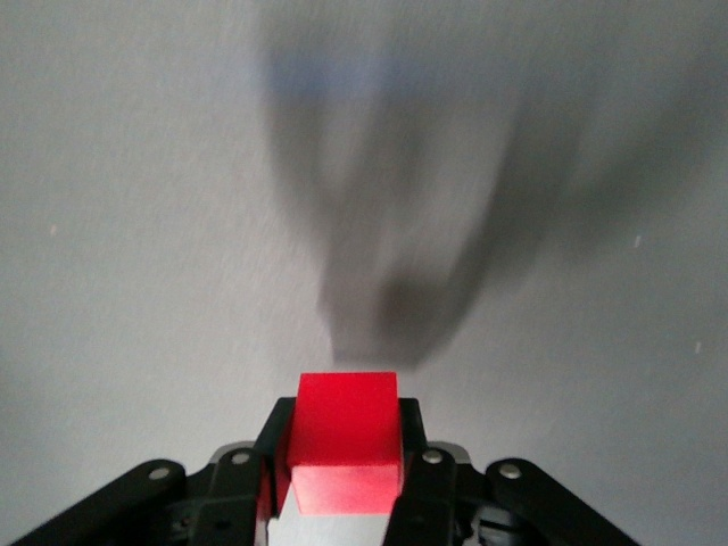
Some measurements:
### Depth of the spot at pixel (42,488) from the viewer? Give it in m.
0.283

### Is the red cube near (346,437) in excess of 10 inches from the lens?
no

